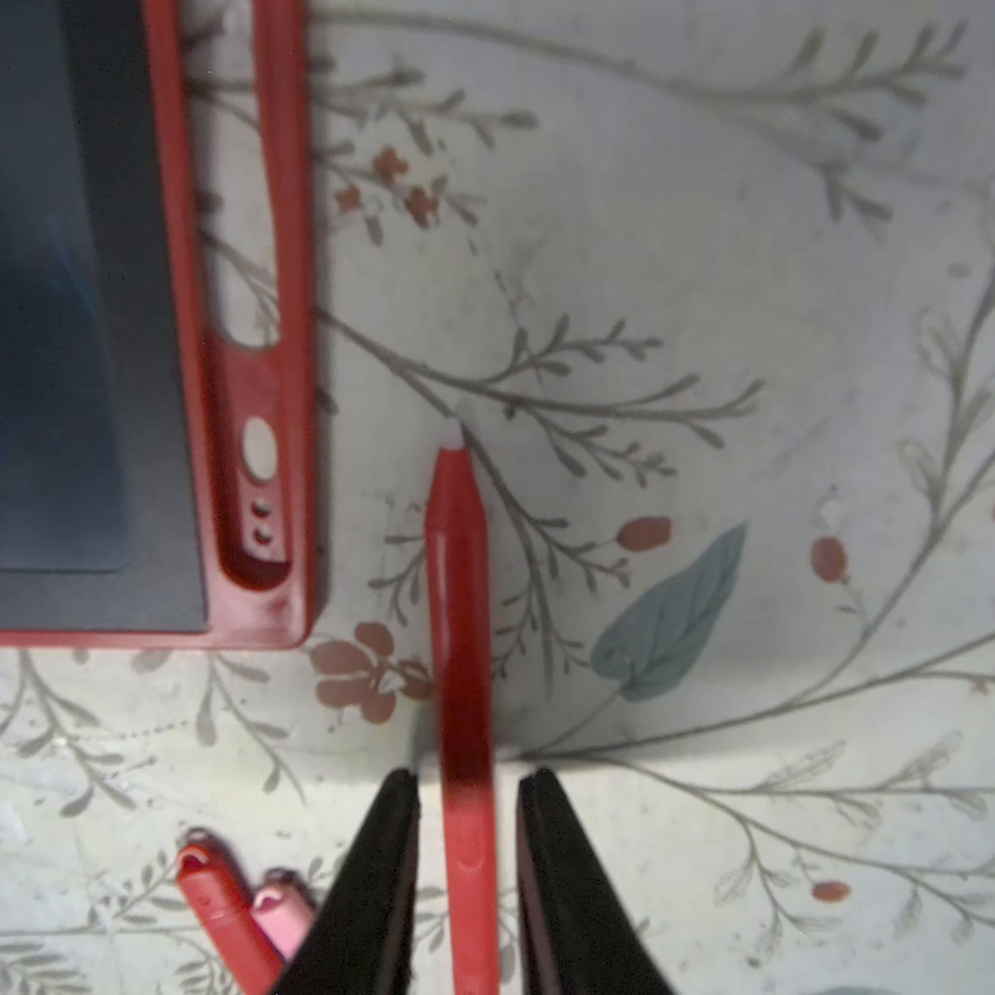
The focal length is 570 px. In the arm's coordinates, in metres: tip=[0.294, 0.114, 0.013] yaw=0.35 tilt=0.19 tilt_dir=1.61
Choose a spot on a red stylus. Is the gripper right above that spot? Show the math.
Red stylus: pixel (455, 518)
Where the gripper would land: (482, 802)
Gap right in the image ~ -0.004 m
Gap up in the image ~ 0.047 m
Image right, in the arm's axes = (cos(yaw), sin(yaw)) = (cos(0.35), sin(0.35)) = (0.939, 0.343)
Image up, in the arm's axes = (-sin(yaw), cos(yaw)) = (-0.343, 0.939)
Move = gap right * image right + gap up * image up = -0.004 * (0.939, 0.343) + 0.047 * (-0.343, 0.939) = (-0.020, 0.043) m
New position = tip + move = (0.294, 0.114) + (-0.020, 0.043) = (0.274, 0.157) m
Distance to move = sqrt((-0.020)**2 + 0.043**2) = 0.047 m
Lined up (within 0.02 m)? 0.047 >= 0.02, so no
